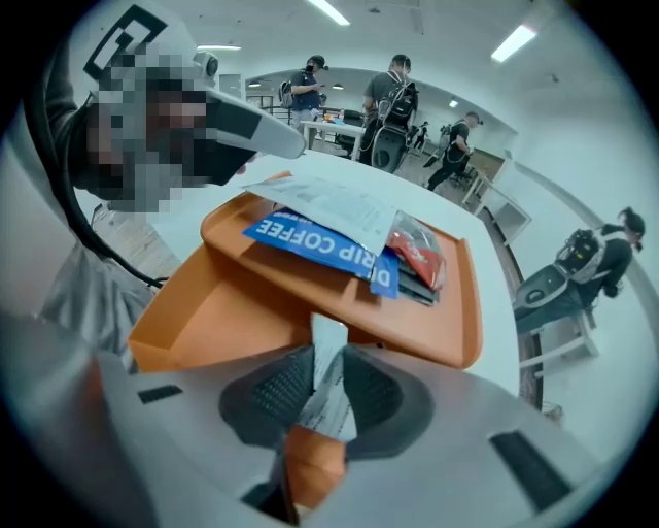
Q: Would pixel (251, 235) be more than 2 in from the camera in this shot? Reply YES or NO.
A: YES.
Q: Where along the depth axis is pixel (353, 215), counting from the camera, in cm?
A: Roughly 11.3 cm.
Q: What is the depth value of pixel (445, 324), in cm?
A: About 9.2 cm from the camera.
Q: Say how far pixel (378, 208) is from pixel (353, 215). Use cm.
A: Around 3.8 cm.
